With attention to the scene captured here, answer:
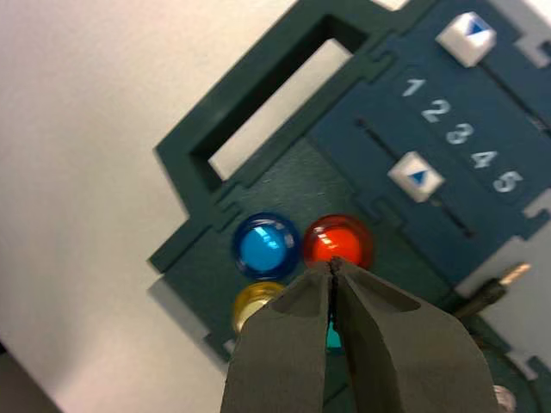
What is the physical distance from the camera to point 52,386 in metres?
0.301

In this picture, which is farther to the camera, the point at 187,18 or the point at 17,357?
the point at 17,357

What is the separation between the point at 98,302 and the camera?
29.1 cm

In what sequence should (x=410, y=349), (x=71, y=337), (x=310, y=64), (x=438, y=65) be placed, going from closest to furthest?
(x=410, y=349), (x=438, y=65), (x=310, y=64), (x=71, y=337)

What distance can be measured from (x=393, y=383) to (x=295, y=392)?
0.019 metres

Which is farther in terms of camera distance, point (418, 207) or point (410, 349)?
point (418, 207)

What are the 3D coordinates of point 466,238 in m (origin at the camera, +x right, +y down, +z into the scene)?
(0.085, 0.014, 0.156)

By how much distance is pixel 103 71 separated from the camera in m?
0.286

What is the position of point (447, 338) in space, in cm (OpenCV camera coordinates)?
(3.5, 2.7, 7.2)

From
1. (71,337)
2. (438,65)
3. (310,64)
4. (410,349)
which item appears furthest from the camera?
(71,337)

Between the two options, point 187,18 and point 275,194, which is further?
point 187,18

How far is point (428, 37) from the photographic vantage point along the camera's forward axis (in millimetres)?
156

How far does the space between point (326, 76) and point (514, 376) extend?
0.207 m

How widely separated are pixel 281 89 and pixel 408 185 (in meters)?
0.140

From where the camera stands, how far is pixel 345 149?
16.5cm

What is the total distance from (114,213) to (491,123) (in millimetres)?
256

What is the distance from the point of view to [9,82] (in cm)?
30.2

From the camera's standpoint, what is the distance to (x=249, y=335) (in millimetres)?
78

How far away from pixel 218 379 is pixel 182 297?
0.122 meters

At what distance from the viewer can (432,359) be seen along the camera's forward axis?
6.8 cm

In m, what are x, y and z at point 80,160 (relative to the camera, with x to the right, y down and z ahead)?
(-0.147, -0.035, 0.291)

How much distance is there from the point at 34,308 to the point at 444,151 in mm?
318

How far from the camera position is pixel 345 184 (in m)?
0.166
